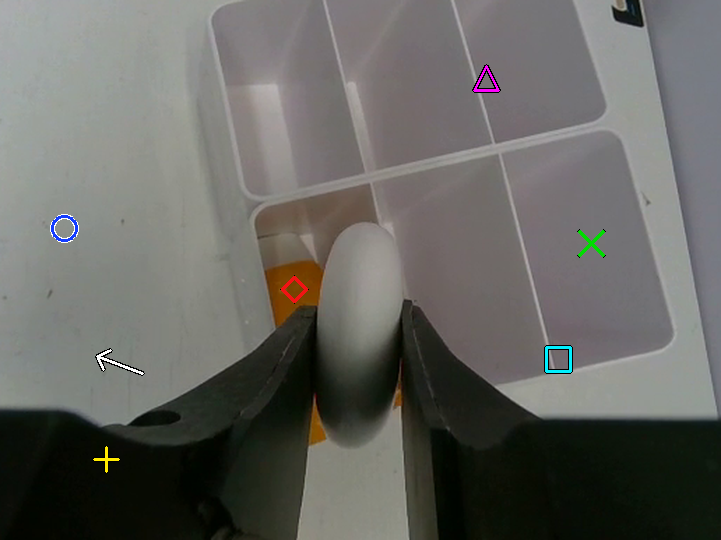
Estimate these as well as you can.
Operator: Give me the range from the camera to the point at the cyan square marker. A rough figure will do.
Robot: 237mm from the camera.
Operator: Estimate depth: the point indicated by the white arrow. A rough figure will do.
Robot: It's roughly 264mm from the lens.
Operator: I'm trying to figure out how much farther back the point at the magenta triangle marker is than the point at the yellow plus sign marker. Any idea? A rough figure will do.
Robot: About 250mm further away.
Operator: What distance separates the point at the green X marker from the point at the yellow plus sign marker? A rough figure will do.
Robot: It comes to 240mm.
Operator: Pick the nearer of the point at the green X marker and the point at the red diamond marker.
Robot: Closer: the point at the green X marker
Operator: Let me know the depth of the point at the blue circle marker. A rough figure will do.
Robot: The depth is 269mm.
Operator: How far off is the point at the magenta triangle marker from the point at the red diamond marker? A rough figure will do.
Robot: Looks like 153mm.
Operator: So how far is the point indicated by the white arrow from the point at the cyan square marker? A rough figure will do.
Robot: That's roughly 213mm.
